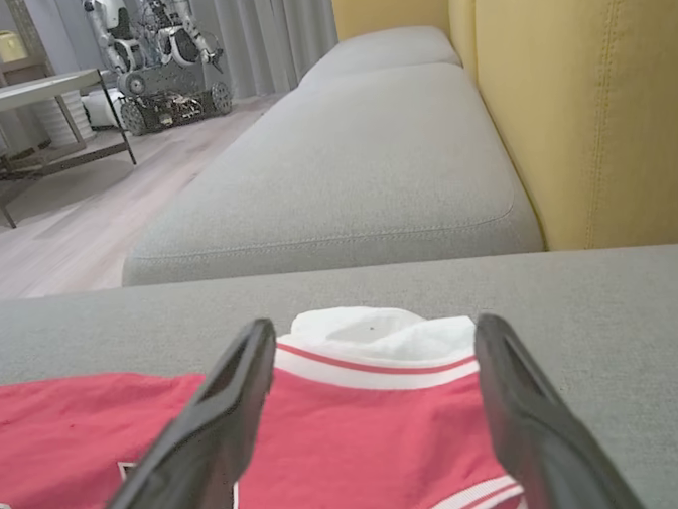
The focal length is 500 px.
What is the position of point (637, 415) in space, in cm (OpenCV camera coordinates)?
(15.1, 8.2, 23.6)

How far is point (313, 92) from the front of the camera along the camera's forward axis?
131.7 cm

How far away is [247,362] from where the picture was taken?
93 mm

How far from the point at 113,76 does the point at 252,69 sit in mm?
950

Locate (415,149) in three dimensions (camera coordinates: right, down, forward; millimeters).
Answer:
(115, -157, 753)

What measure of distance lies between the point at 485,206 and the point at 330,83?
0.89m

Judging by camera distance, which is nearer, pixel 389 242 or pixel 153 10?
pixel 389 242

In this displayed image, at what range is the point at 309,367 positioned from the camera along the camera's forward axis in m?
0.28

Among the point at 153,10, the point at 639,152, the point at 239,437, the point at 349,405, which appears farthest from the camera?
the point at 153,10

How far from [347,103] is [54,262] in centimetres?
111.4

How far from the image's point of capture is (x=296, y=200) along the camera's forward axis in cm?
67.4

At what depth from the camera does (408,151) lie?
748 mm

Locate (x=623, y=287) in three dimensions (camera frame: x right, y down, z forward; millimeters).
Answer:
(204, 24, 343)

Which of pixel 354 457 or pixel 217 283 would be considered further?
pixel 217 283

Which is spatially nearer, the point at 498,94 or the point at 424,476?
the point at 424,476

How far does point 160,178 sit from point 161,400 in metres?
2.14

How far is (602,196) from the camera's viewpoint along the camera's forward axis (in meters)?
0.49

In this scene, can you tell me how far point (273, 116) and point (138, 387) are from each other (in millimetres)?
948

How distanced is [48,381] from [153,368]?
7.0 centimetres

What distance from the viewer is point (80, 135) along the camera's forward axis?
322.8 cm

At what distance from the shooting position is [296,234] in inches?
24.49

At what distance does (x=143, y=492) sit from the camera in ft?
0.22

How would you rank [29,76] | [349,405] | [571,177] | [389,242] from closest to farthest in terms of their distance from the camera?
[349,405]
[571,177]
[389,242]
[29,76]
